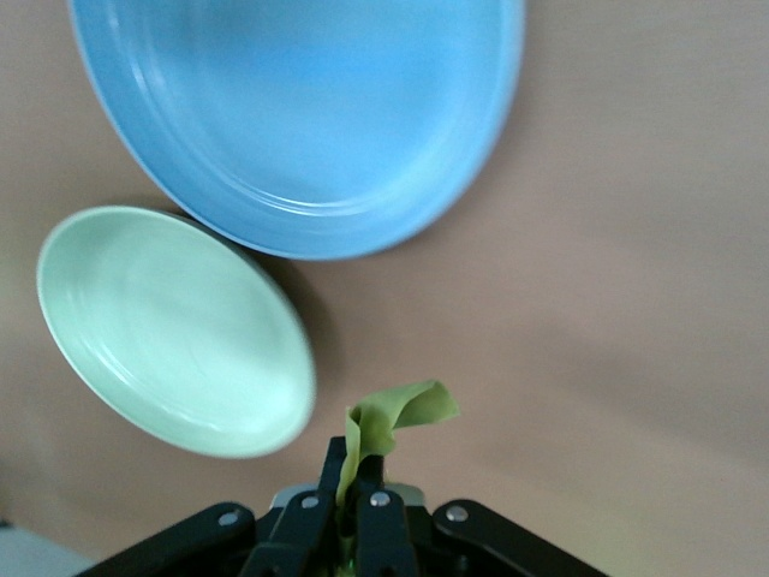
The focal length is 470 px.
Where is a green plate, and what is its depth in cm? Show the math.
Pixel: (168, 331)
Opposite edges: (44, 243), (308, 419)
Size in pixels = √((308 − 44)² + (419 − 243)²) = 317 px
Real size ≈ 19.7 cm
Distance from the camera = focal length × real size / size in pixels = 470 × 19.7 / 317 = 29.2 cm
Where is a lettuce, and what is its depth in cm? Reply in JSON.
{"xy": [393, 415], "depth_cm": 14.6}
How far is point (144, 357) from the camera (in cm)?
33.7
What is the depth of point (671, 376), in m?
0.26
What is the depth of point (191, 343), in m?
0.32
